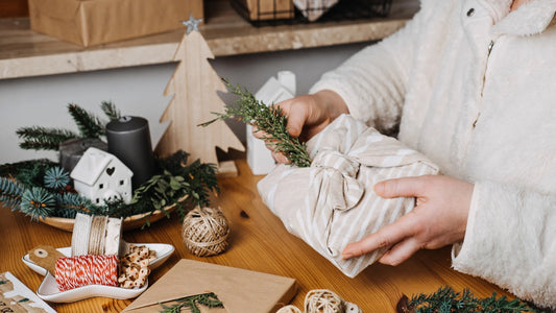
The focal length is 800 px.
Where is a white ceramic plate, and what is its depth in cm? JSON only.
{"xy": [93, 290], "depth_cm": 121.9}
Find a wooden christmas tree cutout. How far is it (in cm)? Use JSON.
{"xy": [195, 104], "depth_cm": 158.9}
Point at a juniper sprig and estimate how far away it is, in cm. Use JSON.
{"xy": [265, 124], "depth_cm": 129.6}
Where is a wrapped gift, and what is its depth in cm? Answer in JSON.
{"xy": [343, 190], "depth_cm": 117.1}
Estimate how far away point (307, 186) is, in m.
1.18
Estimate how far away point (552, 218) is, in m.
1.18
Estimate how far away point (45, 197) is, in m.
1.35
